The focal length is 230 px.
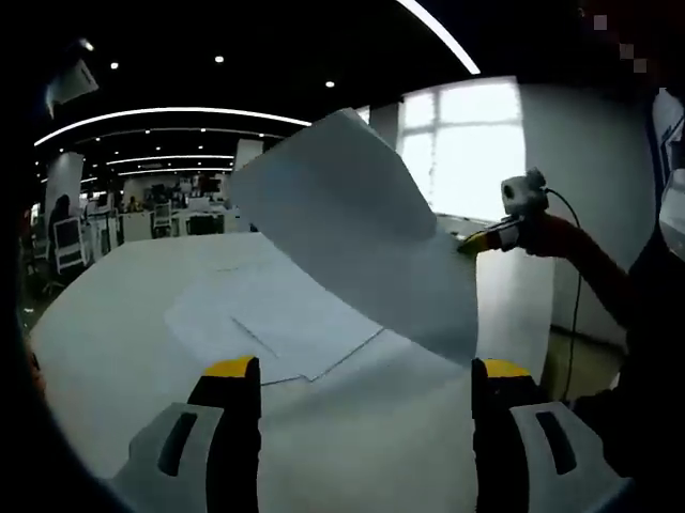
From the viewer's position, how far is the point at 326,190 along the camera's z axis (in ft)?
0.58

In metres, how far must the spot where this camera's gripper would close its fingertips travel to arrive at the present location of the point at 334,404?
0.07

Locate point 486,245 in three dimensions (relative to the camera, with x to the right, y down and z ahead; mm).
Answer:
(199, -27, 298)

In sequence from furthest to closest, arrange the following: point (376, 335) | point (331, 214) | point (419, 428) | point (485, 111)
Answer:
point (485, 111) > point (376, 335) > point (331, 214) > point (419, 428)

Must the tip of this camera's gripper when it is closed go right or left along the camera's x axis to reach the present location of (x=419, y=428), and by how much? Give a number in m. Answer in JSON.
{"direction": "right", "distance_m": 0.051}

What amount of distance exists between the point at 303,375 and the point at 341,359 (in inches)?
1.83

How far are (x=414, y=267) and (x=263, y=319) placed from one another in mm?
198

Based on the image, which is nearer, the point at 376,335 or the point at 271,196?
the point at 271,196

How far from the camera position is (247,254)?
597mm

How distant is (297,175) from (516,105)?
2853 mm

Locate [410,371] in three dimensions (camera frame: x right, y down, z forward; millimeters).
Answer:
(56, 108, 201)

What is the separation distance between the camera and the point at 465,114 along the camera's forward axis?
2100 millimetres

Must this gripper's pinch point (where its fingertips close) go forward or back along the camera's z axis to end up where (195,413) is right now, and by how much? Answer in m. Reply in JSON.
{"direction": "back", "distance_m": 0.075}

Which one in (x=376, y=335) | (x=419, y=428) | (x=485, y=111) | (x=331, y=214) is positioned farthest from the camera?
(x=485, y=111)

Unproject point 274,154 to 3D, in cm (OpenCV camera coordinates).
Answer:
(-6.4, -8.7, 15.7)

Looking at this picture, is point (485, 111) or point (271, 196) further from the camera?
point (485, 111)

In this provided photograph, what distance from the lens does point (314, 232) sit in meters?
0.17

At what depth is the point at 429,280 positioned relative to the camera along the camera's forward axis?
9.47 inches

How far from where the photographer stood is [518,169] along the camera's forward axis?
70.02 inches

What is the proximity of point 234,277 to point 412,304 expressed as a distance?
35.2 centimetres

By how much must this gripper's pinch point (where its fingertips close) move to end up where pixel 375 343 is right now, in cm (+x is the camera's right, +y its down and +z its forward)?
(2.7, 4.3, 12.5)

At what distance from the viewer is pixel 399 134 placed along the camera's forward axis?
2.88 meters

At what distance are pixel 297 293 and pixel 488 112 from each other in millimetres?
2880

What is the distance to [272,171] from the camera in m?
0.16

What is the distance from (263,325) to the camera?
258 mm

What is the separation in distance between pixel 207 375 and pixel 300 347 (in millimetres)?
156

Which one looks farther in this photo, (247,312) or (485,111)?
(485,111)
